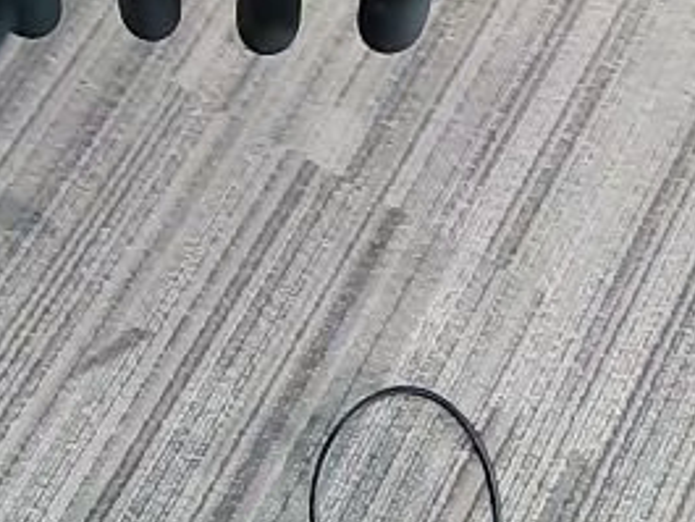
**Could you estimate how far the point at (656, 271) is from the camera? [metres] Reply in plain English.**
Roughly 0.601 m from the viewpoint.

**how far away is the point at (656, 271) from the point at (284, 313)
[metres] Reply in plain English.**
It comes to 0.251 m.

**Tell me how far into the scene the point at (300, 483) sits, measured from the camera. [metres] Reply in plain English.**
It's about 0.536 m away.

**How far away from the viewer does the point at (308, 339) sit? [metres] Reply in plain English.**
Approximately 0.553 m.

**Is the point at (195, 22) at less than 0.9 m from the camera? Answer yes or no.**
Yes.

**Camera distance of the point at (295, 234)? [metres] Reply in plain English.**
Approximately 0.565 m.

